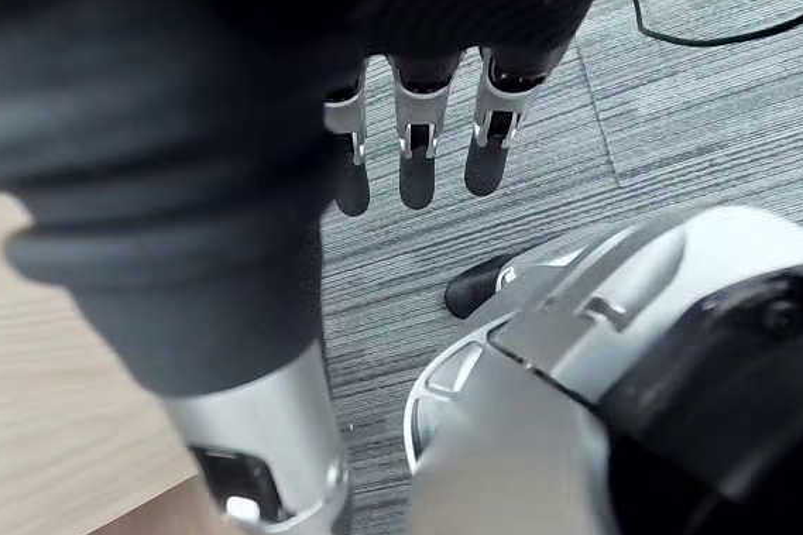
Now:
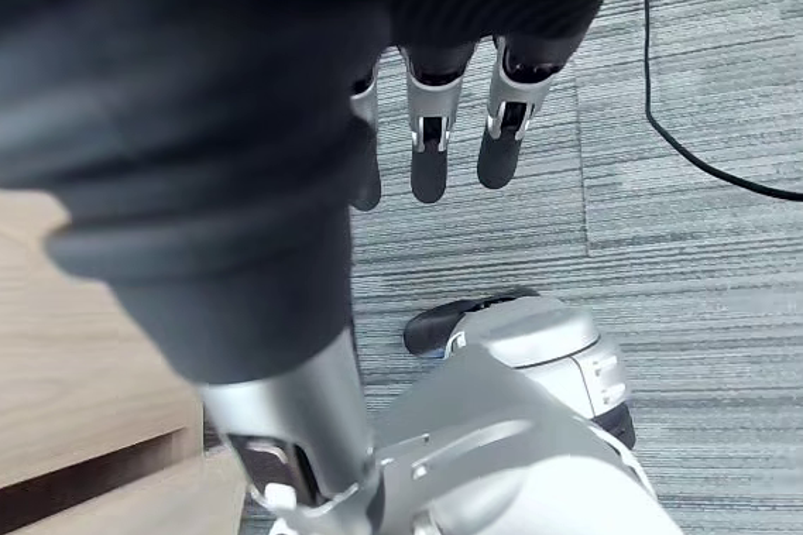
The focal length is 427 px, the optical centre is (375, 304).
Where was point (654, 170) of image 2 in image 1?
[666, 89]
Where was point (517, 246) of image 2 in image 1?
[544, 193]
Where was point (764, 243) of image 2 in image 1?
[788, 139]
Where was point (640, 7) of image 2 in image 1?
out of view
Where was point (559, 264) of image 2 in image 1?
[591, 202]
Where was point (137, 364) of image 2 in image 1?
hidden
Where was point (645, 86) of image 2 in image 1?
[638, 11]
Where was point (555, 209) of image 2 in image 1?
[575, 148]
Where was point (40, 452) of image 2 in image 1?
[103, 496]
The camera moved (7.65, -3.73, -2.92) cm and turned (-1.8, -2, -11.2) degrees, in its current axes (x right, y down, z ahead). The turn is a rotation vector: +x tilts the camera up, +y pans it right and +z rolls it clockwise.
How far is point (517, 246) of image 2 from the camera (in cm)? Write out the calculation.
Same point in image 1: (544, 193)
Lens distortion: small
Corrected for the turn = (544, 193) rotated by (1.8, 2, 11.2) degrees = (583, 214)
Parallax in x = 583 - 517 = 66 px
Pixels from centre = 583 - 375 = 208 px
Depth = (focal length * move right - pixels from centre * move ahead) / parallax = (427 * 7.65 - 208 * (-2.92)) / 66 = (3266.55 - (-607.36)) / 66 = 3873.91 / 66 = 58.7 cm
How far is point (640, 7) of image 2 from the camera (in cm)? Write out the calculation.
Same point in image 1: out of view, so can't triangulate
Depth by eye: about 55.2 cm
